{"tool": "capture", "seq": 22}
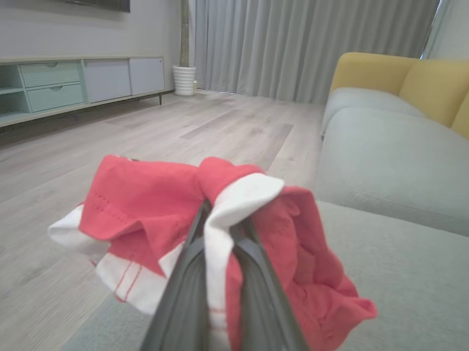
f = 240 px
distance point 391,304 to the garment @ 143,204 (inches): 10.6
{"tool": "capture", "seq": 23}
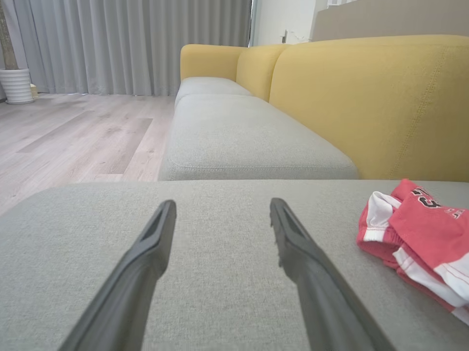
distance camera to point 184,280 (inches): 9.4
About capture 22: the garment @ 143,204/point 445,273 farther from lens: point 445,273
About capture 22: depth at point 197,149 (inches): 63.0
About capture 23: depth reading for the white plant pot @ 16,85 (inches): 98.4
